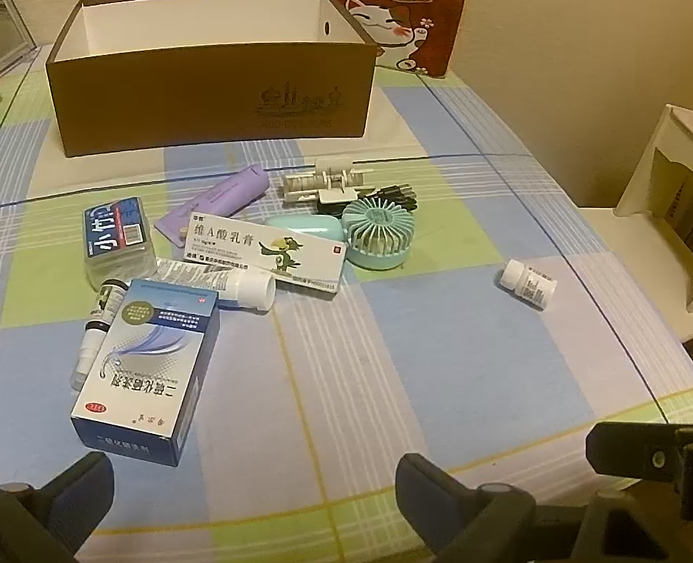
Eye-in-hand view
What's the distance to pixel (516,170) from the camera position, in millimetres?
614 millimetres

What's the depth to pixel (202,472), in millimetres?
304 millimetres

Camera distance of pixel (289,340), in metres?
0.389 metres

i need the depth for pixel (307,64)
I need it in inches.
20.6 inches

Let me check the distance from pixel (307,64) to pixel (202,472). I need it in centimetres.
41.0 centimetres

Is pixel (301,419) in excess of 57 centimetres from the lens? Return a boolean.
false

